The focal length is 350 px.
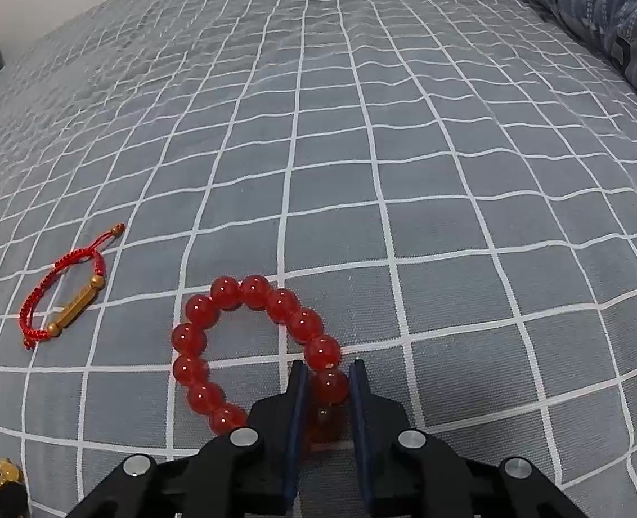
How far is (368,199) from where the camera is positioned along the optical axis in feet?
0.580

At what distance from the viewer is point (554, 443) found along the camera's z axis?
9.6 cm

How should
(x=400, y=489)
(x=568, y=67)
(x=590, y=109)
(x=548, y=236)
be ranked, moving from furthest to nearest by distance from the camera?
(x=568, y=67) → (x=590, y=109) → (x=548, y=236) → (x=400, y=489)

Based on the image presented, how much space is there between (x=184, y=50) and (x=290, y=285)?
400 mm

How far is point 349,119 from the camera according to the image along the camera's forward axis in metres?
0.226

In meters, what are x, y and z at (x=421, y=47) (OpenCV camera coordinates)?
(0.104, -0.225, 0.303)

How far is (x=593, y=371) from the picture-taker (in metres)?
0.108

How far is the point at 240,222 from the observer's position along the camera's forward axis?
17.7 centimetres

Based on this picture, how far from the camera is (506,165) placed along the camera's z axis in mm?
184

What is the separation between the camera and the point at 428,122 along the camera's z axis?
0.216m

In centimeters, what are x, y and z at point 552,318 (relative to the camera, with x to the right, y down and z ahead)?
(10.2, 2.4, 12.5)

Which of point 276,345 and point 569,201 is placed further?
point 569,201

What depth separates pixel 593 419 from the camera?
0.319ft

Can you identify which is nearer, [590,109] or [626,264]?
[626,264]

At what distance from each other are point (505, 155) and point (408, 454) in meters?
0.192

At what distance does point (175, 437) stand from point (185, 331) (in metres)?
0.045

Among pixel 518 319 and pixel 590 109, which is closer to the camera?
pixel 518 319

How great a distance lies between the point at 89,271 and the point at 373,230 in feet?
0.534

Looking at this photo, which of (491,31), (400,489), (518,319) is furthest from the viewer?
(491,31)

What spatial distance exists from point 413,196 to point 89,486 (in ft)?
0.697

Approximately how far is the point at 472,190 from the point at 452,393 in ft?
0.366

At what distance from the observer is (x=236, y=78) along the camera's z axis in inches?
11.64

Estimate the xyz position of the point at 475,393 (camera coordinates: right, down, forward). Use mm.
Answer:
(59, 50, 113)
